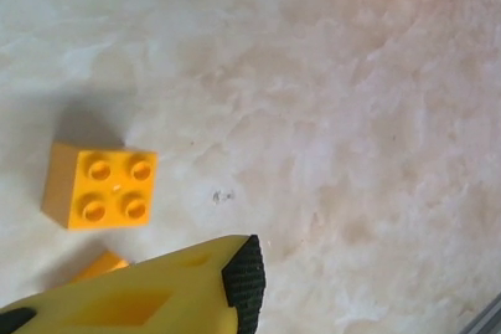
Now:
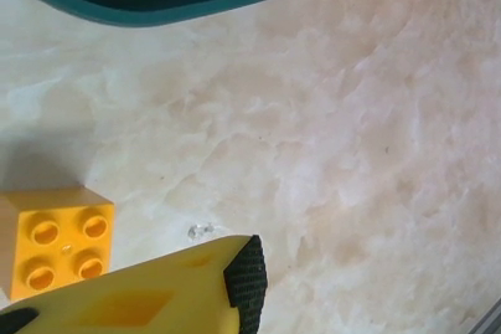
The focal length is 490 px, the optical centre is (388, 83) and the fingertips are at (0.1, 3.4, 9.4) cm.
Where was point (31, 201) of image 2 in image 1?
[85, 147]
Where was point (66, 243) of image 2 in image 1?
[116, 184]
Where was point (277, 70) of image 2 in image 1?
[297, 53]
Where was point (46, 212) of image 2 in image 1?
[101, 153]
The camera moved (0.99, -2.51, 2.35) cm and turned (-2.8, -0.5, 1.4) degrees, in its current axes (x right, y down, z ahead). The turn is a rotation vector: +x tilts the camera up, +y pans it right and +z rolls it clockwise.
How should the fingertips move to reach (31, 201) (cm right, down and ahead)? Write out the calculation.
Same point in image 1: (85, 147)
Lens distortion: small
With the camera's turn undone = (85, 147) rotated by (2.8, 0.5, -1.4) degrees = (94, 130)
Shift in y = 130 - 201 = -71 px
Pixels from centre = 130 - 83 = 47 px
Depth = (focal length × move down - pixels from centre × move ahead) / shift = (490 × (-2.51) - 47 × 2.35) / (-71) = (-1229.9 - 110.45) / (-71) = -1340.35 / (-71) = 18.9 cm
Right of the camera ≈ -14.0 cm
Down from the camera ≈ 4.6 cm
Offset = (right, down, depth) - fingertips = (-14.0, 4.6, 18.9) - (0.1, 3.4, 9.4) = (-14.1, 1.2, 9.5) cm
Would the fingertips close on that exact spot? no
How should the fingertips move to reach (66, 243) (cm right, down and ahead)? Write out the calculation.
Same point in image 1: (116, 184)
Lens distortion: small
With the camera's turn undone = (116, 184) rotated by (2.8, 0.5, -1.4) degrees = (126, 165)
Shift in y = 165 - 243 = -78 px
Pixels from centre = 165 - 83 = 82 px
Depth = (focal length × move down - pixels from centre × move ahead) / shift = (490 × (-2.51) - 82 × 2.35) / (-78) = (-1229.9 - 192.7) / (-78) = -1422.6 / (-78) = 18.2 cm
Right of the camera ≈ -12.2 cm
Down from the camera ≈ 6.0 cm
Offset = (right, down, depth) - fingertips = (-12.2, 6.0, 18.2) - (0.1, 3.4, 9.4) = (-12.3, 2.6, 8.8) cm
Would the fingertips close on that exact spot? no
